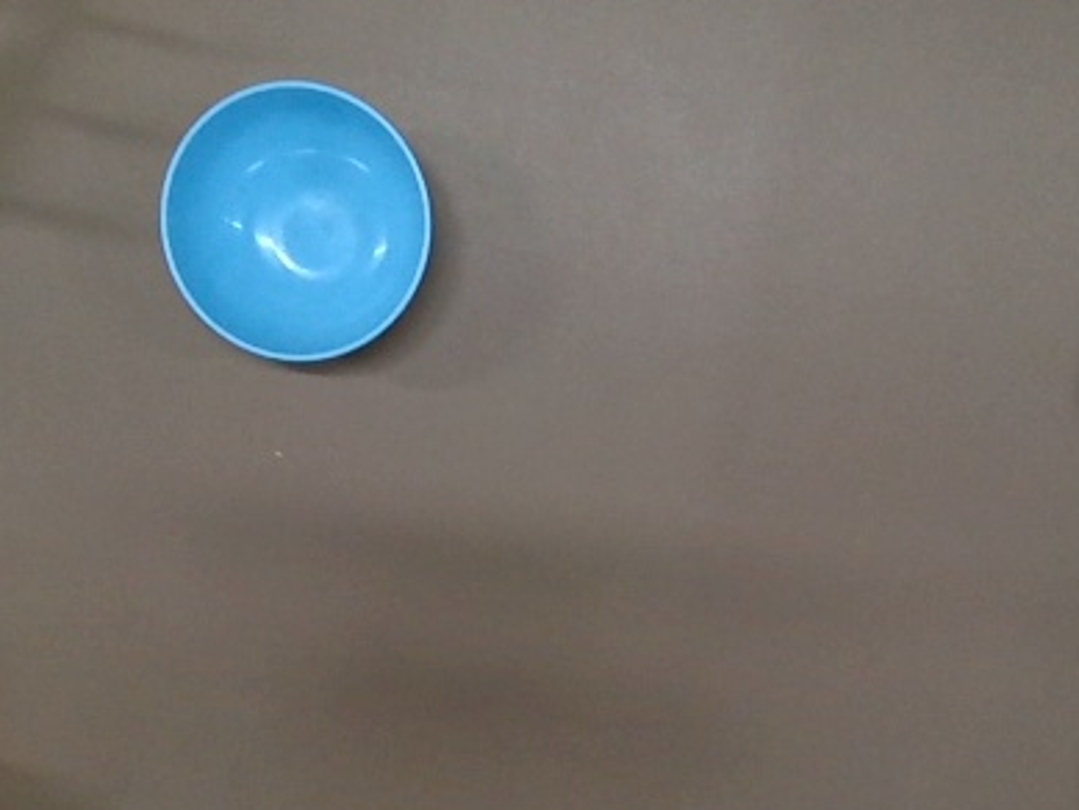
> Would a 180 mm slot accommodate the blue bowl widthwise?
Yep
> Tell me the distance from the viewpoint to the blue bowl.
557 mm
